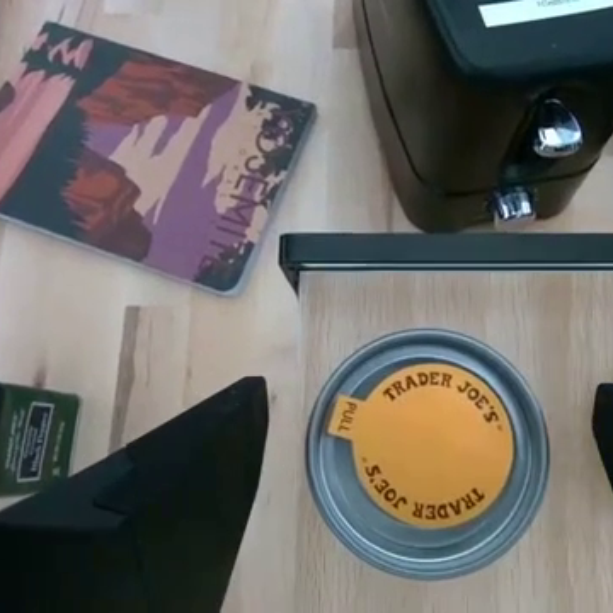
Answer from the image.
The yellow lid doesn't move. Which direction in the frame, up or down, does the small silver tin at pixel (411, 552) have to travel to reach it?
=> Up.
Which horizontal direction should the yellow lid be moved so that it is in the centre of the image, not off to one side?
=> Left.
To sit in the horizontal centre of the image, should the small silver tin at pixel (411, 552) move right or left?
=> Left.
